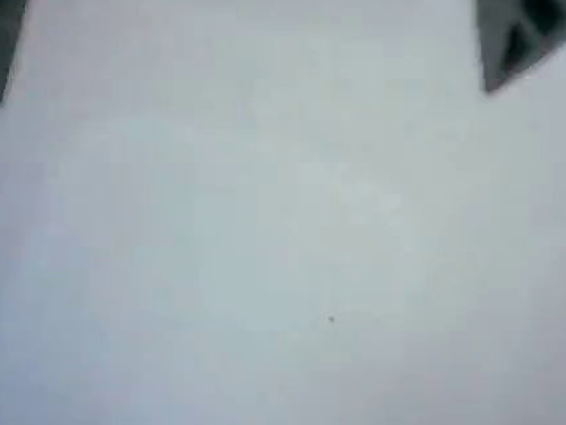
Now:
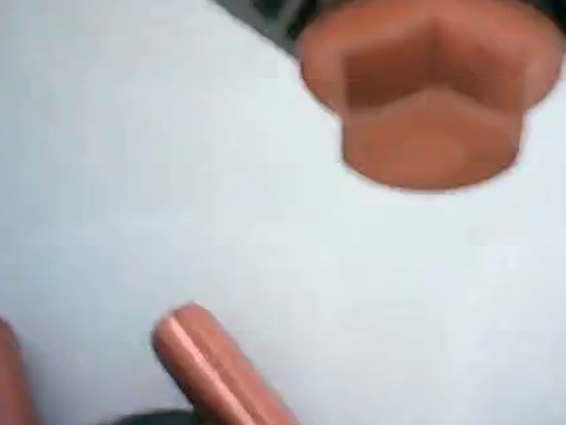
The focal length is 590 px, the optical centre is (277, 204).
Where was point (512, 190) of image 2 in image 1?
out of view
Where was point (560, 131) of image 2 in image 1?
out of view
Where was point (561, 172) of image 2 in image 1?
out of view
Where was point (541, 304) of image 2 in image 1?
out of view
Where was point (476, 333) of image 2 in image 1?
out of view
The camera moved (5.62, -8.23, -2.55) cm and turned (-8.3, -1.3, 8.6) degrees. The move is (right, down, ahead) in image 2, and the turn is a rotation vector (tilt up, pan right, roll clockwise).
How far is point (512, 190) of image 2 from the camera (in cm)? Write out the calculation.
Same point in image 1: out of view, so can't triangulate
Depth ~ 20.3 cm
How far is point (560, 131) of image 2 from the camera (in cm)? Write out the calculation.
Same point in image 1: out of view, so can't triangulate
Depth ~ 19.7 cm
